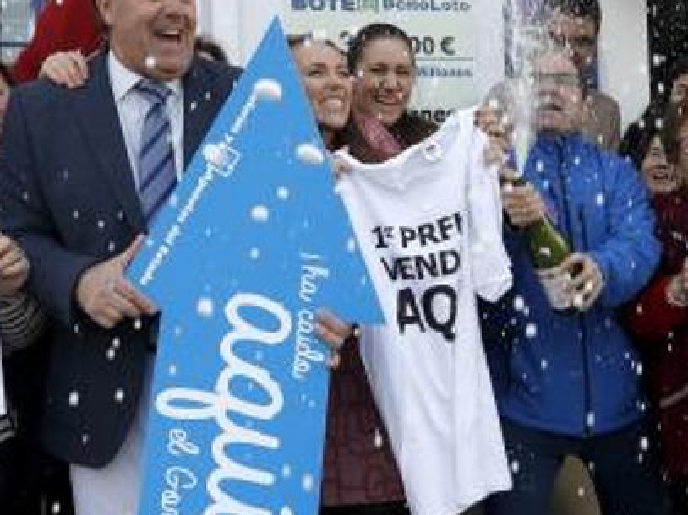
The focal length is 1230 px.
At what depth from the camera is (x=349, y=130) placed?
340cm

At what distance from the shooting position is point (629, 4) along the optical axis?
16.9 feet

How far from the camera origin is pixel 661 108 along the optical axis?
14.4ft

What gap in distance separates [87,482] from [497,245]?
4.09 ft

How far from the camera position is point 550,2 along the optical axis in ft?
16.4

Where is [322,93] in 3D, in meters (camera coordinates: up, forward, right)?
(0.44, 3.32, -0.06)

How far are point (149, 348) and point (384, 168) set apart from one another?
79 cm

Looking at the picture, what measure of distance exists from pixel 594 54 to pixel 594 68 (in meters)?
0.06

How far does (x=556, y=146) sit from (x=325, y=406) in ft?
4.25

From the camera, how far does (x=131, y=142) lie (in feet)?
9.96

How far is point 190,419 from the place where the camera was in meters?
2.83

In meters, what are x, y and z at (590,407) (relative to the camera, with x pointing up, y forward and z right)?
(-0.44, 3.59, 0.73)

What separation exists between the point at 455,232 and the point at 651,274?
632 mm

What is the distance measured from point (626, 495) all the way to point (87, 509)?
1647 millimetres

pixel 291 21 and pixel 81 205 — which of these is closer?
pixel 81 205

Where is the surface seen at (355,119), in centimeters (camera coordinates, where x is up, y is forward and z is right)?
(39, 343, 3)

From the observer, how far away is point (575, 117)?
378 centimetres

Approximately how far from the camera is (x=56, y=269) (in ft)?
9.37

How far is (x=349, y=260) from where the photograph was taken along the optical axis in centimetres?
287
